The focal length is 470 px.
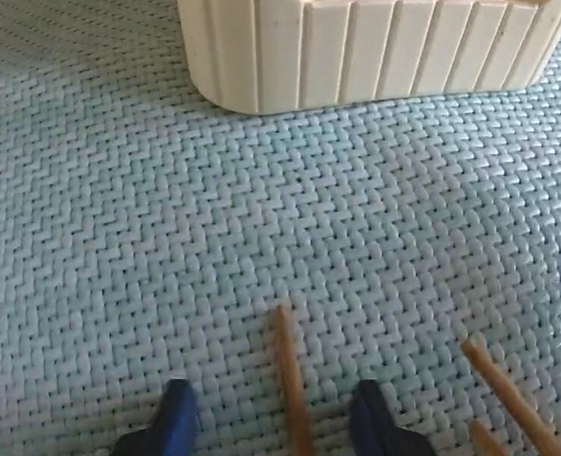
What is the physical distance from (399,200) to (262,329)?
0.063m

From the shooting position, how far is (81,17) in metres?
0.211

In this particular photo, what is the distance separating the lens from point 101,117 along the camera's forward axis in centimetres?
17.5

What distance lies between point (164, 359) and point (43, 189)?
82mm

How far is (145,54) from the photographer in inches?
7.56

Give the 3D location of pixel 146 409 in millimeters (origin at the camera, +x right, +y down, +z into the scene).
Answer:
(-38, 50, 121)

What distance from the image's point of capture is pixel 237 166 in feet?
0.534

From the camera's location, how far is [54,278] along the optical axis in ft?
0.459

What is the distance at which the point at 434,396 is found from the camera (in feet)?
0.402

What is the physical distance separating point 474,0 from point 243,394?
0.148 m

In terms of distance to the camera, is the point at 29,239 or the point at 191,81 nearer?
the point at 29,239

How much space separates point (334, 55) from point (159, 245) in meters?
0.086

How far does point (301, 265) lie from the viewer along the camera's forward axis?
14.4 centimetres

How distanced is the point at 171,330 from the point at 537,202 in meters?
0.134

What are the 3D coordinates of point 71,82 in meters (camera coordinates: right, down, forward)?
(-0.090, -0.065, 0.185)

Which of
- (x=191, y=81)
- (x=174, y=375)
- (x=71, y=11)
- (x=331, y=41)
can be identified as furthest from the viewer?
(x=71, y=11)

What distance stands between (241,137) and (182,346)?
0.079 metres

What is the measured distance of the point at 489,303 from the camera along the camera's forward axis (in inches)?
5.34

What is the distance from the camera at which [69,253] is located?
144mm

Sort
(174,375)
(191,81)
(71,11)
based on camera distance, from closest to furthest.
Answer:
(174,375) → (191,81) → (71,11)

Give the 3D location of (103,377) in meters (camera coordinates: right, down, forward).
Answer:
(-0.052, 0.043, 0.125)

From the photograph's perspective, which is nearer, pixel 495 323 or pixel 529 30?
pixel 495 323

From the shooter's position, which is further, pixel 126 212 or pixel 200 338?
pixel 126 212
